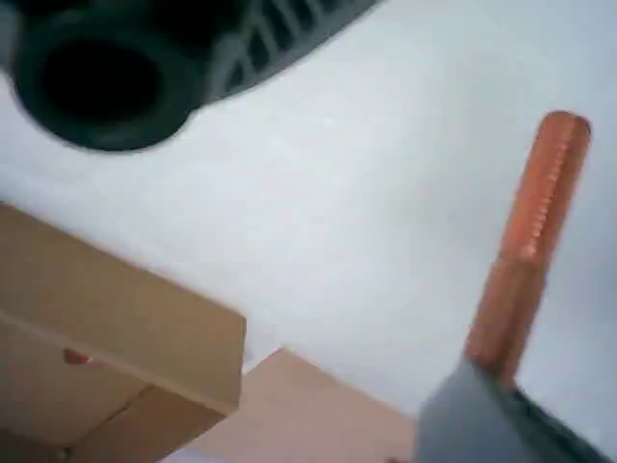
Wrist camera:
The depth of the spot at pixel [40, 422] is 0.23 m.
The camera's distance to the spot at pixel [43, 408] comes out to 0.23 m.
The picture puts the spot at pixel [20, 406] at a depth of 0.22 m.
